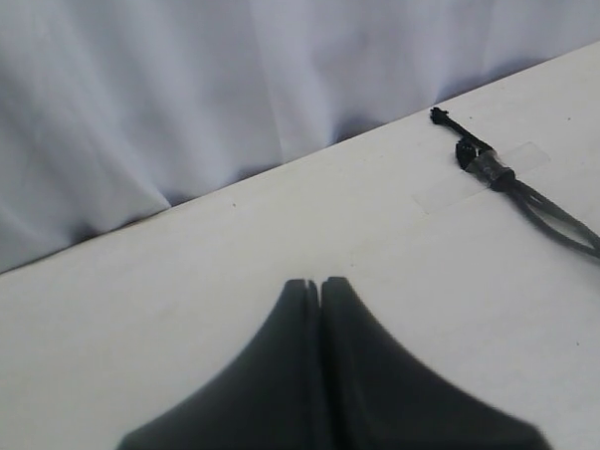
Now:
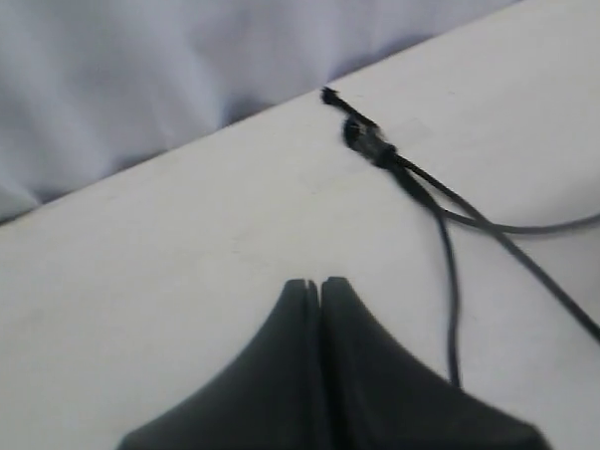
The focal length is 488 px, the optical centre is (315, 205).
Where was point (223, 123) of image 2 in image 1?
[335, 139]
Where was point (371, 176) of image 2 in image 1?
[488, 199]
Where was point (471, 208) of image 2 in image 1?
[597, 239]
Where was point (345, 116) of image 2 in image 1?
[457, 138]
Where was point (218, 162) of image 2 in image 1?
[331, 177]
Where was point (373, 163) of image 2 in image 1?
[489, 186]
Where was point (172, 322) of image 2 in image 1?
hidden
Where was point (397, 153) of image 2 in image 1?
[517, 179]
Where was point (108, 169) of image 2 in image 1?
[231, 178]
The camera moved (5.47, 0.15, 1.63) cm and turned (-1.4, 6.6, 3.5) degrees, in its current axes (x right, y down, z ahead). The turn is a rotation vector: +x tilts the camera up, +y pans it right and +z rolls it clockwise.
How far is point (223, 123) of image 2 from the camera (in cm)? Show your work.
Same point in image 1: (335, 139)
Lens distortion: small
Corrected for the turn = (335, 139) rotated by (1.4, -6.6, -3.5) degrees = (274, 127)
Disparity in x = 274 - 223 = 51 px
Pixels from centre = 274 - 315 = -41 px
Depth = (focal length * move right - pixels from centre * move ahead) / disparity = (488 * 5.47 - (-41) * 1.63) / 51 = (2669.36 - (-66.83)) / 51 = 2736.19 / 51 = 53.7 cm
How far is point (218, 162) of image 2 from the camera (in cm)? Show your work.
Same point in image 1: (331, 177)
Lens distortion: small
Corrected for the turn = (331, 177) rotated by (1.4, -6.6, -3.5) degrees = (273, 166)
Disparity in x = 273 - 218 = 55 px
Pixels from centre = 273 - 315 = -42 px
Depth = (focal length * move right - pixels from centre * move ahead) / disparity = (488 * 5.47 - (-42) * 1.63) / 55 = (2669.36 - (-68.46)) / 55 = 2737.82 / 55 = 49.8 cm
